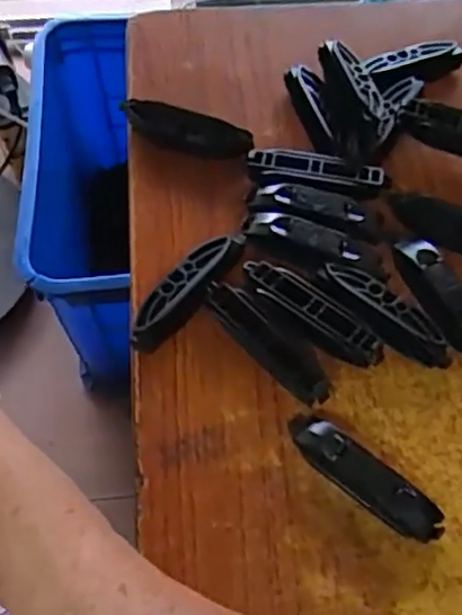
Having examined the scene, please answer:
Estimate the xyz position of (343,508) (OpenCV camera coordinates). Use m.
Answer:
(0.052, 0.093, 0.313)

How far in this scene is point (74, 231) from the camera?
1095mm

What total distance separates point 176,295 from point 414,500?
152 mm

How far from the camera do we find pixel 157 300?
1.153 feet

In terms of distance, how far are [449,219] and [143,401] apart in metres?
0.191

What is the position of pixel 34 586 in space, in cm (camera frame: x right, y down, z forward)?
(-5.8, 8.3, 20.5)

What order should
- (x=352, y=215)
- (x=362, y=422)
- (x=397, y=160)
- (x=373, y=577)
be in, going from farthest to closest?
1. (x=397, y=160)
2. (x=352, y=215)
3. (x=362, y=422)
4. (x=373, y=577)

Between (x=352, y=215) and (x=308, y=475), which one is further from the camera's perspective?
(x=352, y=215)

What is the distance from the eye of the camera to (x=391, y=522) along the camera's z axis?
0.306 m

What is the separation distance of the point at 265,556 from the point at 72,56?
788mm

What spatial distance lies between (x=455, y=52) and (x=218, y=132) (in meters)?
0.163

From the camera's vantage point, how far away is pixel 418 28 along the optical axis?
454 mm

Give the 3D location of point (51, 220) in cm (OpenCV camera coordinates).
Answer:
(-27.7, -13.5, 108.9)

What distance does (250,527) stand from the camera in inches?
12.21

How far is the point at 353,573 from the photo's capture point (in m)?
0.301

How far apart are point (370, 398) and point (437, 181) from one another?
14.7 cm

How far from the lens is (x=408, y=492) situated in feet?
0.987

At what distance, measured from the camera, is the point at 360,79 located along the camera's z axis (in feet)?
1.313

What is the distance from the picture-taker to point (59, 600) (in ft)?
0.662

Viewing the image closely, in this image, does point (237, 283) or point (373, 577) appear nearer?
point (373, 577)

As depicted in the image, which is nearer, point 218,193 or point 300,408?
point 300,408

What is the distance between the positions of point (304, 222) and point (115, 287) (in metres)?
0.375

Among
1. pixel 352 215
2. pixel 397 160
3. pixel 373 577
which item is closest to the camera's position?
pixel 373 577
